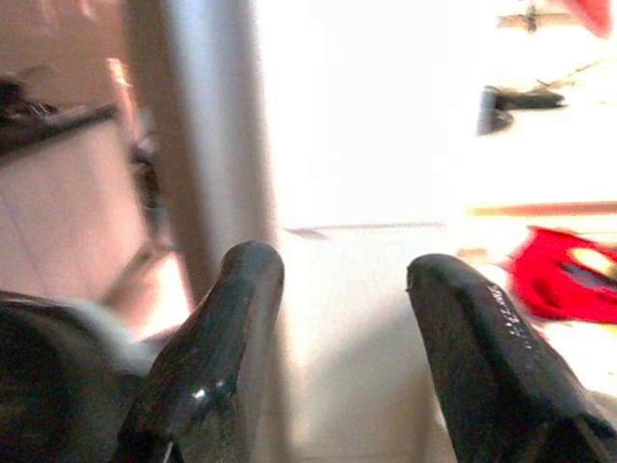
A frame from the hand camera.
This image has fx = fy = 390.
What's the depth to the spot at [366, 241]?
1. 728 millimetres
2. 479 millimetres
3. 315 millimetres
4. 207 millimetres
3
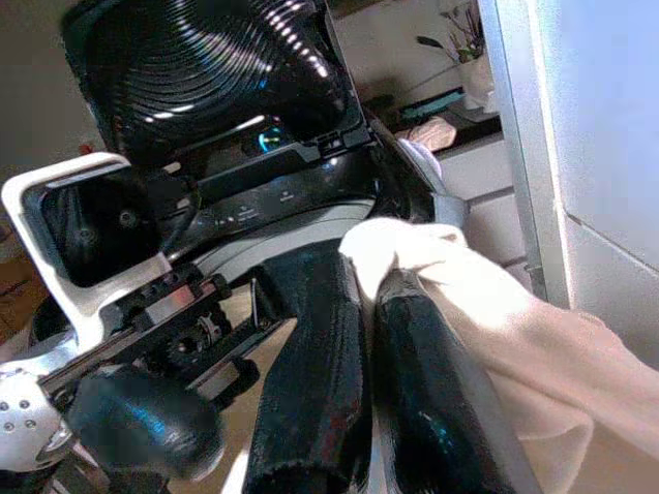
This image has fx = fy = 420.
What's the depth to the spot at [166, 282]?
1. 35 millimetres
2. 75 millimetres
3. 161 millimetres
3
